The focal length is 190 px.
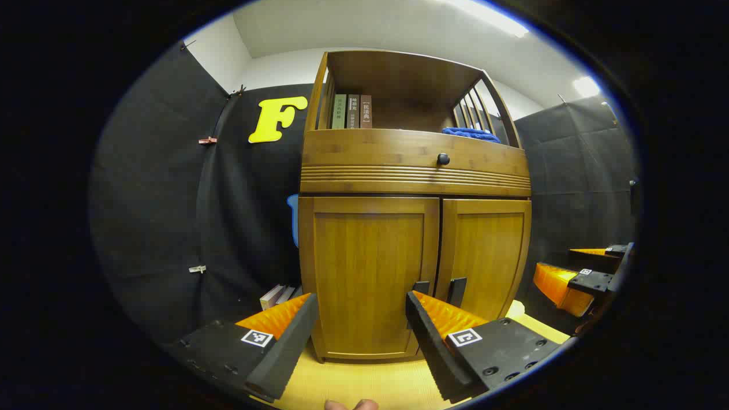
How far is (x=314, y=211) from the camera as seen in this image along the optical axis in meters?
0.341

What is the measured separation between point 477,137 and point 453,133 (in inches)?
3.04

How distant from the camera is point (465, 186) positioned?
14.13 inches

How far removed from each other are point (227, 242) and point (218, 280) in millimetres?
232

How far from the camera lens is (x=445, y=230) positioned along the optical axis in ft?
1.146

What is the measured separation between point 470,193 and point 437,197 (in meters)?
0.085

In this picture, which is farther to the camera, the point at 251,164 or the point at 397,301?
the point at 251,164

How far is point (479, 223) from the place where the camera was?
35.4cm

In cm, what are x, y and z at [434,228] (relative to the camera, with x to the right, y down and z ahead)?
(14.1, 5.3, 34.9)

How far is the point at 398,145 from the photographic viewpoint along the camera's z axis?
361 millimetres

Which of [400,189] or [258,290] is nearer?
[400,189]

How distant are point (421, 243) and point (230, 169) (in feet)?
2.802

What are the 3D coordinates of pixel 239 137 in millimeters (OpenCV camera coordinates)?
(-615, -381, 705)

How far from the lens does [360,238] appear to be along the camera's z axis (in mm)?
343

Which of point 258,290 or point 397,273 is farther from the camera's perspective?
point 258,290

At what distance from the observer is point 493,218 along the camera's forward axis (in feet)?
1.165

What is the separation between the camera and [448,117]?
73.7cm

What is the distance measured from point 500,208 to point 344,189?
0.366 metres

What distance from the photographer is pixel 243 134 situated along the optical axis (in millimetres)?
709

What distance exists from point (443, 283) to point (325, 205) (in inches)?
12.31

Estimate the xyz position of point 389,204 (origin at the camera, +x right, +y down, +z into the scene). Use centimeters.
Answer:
(4.8, -0.1, 34.7)
